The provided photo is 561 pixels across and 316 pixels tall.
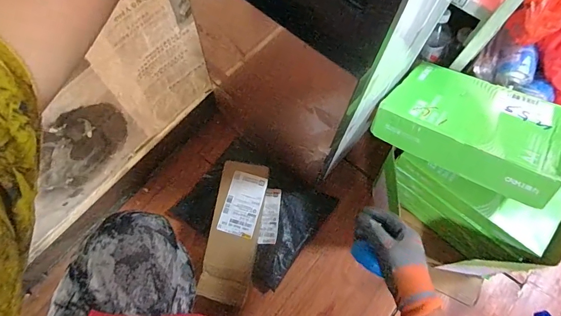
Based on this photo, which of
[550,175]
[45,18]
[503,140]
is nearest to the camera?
[45,18]

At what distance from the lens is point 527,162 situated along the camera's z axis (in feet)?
1.872

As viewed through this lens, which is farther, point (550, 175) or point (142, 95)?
point (142, 95)

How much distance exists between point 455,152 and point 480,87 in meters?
0.202

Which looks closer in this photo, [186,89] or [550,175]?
[550,175]

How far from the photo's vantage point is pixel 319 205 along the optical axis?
32.34 inches

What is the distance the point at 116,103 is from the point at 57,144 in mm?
116

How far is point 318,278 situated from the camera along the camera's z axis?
0.796m

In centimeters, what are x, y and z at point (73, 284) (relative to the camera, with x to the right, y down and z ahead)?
(-24.4, 15.0, 42.0)

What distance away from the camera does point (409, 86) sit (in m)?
0.710

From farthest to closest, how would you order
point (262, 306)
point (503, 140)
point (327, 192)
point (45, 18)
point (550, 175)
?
point (327, 192)
point (262, 306)
point (503, 140)
point (550, 175)
point (45, 18)

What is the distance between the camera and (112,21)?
0.514 metres

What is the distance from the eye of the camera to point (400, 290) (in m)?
0.435

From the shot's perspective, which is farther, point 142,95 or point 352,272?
point 352,272

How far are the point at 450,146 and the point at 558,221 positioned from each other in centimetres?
25.7

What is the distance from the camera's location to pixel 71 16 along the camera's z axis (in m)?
0.258

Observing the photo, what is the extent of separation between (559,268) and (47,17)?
1.051m

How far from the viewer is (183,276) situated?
464 millimetres

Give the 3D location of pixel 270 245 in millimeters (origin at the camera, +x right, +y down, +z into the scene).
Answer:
(-21, 193, 786)

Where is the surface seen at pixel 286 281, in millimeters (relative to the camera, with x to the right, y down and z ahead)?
(14, 273, 789)

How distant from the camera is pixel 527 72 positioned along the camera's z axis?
0.725m

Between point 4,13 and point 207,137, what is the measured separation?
0.658 m

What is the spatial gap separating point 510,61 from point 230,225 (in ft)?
2.218
